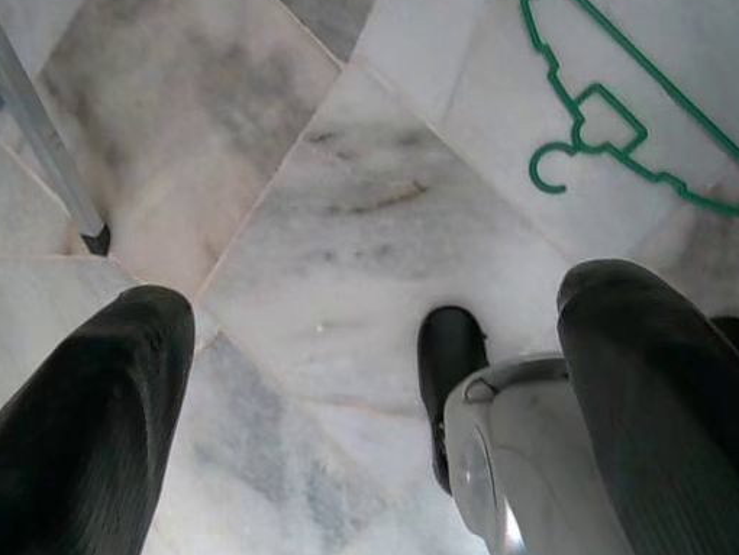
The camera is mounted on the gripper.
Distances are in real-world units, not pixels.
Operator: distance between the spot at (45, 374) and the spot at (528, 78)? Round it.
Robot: I get 24 inches.
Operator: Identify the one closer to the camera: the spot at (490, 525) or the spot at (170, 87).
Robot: Pretty sure it's the spot at (490, 525).
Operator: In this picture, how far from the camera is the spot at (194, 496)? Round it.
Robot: About 25 inches.
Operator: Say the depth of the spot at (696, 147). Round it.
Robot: I'd say 23 inches.
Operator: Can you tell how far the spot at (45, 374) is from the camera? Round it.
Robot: The depth is 3 inches.
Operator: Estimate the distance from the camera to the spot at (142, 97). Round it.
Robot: Depth: 26 inches.
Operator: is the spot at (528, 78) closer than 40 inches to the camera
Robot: yes
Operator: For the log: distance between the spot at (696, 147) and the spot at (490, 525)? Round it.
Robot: 19 inches or so.
